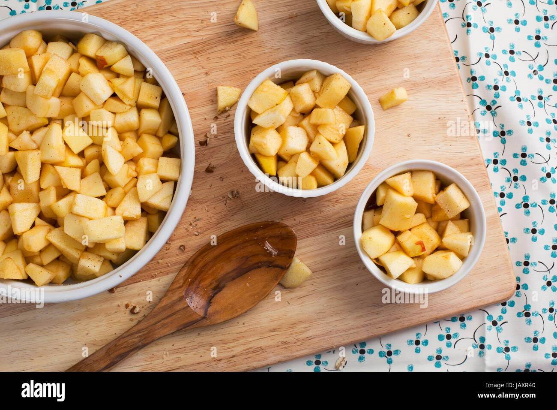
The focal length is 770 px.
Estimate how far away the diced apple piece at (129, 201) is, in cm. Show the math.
Edges: (132, 187), (132, 219)
Actual size ≈ 2.1 cm
Size in the image = 219 − 187 = 32 px
Depth = focal length × actual size / size in the image = 770 × 2.1 / 32 = 50.5 cm
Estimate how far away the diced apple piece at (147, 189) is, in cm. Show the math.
Edges: (145, 174), (145, 201)
Actual size ≈ 1.8 cm
Size in the image = 201 − 174 = 27 px
Depth = focal length × actual size / size in the image = 770 × 1.8 / 27 = 51.3 cm
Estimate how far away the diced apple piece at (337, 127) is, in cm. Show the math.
Edges: (347, 113), (324, 137)
Actual size ≈ 2.2 cm
Size in the image = √((347 − 324)² + (137 − 113)²) = 33 px
Depth = focal length × actual size / size in the image = 770 × 2.2 / 33 = 51.3 cm
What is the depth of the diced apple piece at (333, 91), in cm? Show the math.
Edges: (343, 76), (319, 107)
Actual size ≈ 2.6 cm
Size in the image = √((343 − 319)² + (107 − 76)²) = 39 px
Depth = focal length × actual size / size in the image = 770 × 2.6 / 39 = 51.3 cm
